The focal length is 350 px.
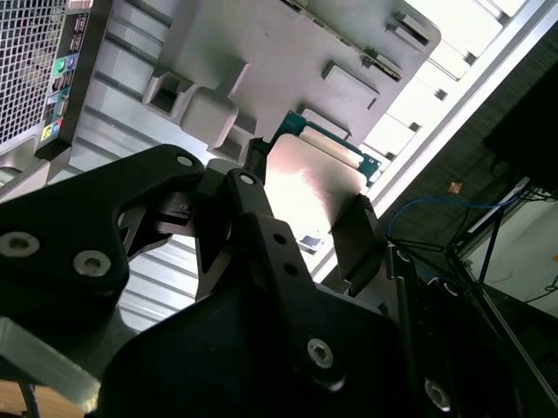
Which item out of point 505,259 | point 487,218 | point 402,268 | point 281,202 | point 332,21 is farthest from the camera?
point 505,259

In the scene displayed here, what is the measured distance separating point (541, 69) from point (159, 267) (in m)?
1.187

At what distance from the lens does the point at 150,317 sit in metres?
0.521

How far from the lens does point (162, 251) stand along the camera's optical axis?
453mm

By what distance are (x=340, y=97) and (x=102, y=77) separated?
23.5 cm

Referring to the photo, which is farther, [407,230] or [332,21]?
[407,230]

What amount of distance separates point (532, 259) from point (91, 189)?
159.4 cm

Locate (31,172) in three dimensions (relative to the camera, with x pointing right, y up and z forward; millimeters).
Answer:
(-221, 31, 306)

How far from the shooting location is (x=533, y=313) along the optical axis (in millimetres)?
1492

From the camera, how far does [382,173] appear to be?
1.278 feet

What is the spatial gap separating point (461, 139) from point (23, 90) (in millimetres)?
1192

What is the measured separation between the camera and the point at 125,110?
1.161 feet

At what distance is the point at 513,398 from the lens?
80 millimetres

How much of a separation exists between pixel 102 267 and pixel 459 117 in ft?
1.237

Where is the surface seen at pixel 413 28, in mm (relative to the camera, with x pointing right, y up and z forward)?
(113, 149, 285)

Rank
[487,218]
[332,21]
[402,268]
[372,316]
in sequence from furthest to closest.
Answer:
[487,218], [332,21], [402,268], [372,316]

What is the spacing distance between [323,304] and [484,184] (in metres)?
1.355

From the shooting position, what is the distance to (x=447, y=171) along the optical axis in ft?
3.924

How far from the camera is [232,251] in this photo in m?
0.094

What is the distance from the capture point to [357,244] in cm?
13.8

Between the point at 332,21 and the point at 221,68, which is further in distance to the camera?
the point at 221,68

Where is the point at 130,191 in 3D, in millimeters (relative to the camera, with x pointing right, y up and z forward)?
(-37, 4, 85)

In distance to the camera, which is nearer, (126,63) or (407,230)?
(126,63)
